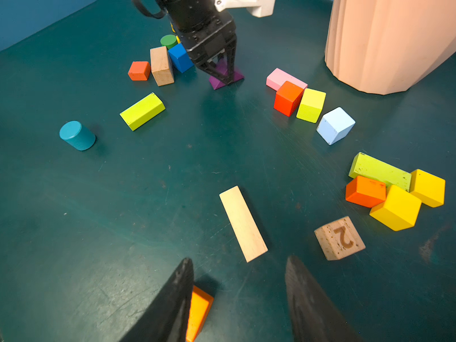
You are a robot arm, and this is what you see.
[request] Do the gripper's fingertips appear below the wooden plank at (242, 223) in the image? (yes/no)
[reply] yes
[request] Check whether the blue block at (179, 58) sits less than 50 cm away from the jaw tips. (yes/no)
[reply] yes
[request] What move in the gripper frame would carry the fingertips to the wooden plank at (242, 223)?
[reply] right: 0.7 cm; down: 6.6 cm; forward: 10.1 cm
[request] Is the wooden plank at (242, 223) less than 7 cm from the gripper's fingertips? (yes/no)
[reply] no
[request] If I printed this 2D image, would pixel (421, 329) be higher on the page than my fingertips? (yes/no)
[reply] no
